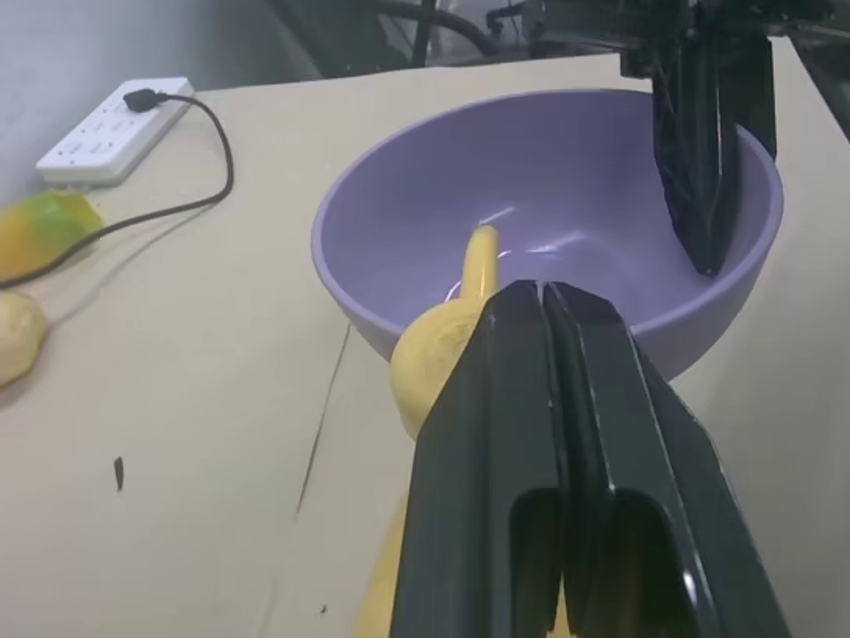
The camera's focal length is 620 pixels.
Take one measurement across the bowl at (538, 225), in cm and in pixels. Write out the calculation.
True size ~ 13.8 cm
Edges: (319, 210), (773, 243)
Apparent size = sqrt((773 - 319)**2 + (243 - 210)**2) = 455 px
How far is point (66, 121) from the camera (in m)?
0.633
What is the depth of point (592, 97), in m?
0.232
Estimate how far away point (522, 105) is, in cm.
24.2
